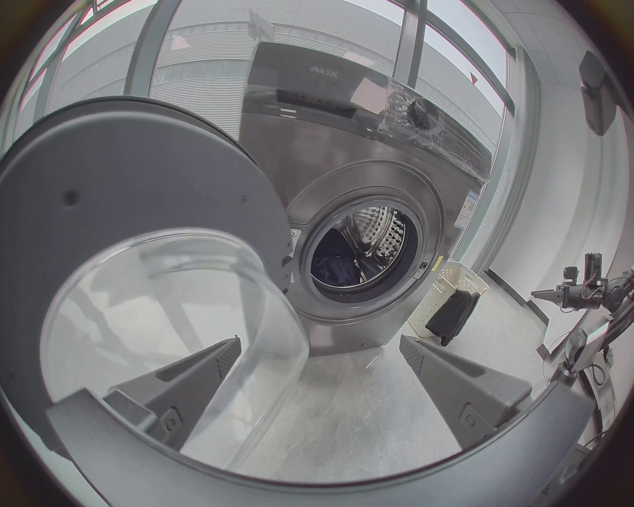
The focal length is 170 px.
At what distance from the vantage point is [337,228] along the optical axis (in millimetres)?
648

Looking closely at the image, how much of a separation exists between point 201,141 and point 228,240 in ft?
0.290

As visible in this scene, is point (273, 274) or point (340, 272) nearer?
point (273, 274)

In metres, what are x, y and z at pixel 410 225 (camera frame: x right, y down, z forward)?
(0.228, -0.069, 0.385)

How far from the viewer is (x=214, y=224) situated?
0.128 m

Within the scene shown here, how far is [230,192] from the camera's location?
130mm

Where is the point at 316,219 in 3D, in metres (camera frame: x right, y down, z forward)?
(-0.002, -0.063, 0.316)

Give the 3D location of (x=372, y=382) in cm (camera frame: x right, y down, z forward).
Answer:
(21.8, 50.8, 55.4)

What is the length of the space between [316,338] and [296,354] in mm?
341

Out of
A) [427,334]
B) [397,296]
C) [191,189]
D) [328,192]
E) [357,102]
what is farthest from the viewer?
[427,334]

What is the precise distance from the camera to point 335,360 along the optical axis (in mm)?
620

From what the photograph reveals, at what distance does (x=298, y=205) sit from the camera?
29.4cm

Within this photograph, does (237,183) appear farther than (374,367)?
No

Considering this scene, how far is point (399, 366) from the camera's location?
0.623 m

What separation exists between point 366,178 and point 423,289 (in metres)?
0.430

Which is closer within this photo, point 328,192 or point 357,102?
point 357,102

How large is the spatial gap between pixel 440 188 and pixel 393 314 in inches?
16.58

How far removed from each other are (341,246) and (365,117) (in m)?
0.524

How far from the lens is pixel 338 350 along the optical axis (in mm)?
614

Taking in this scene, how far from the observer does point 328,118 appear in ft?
0.708

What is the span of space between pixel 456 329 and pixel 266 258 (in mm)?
937

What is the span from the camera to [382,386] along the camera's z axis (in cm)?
54.2

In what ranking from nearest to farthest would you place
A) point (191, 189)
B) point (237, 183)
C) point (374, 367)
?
1. point (191, 189)
2. point (237, 183)
3. point (374, 367)
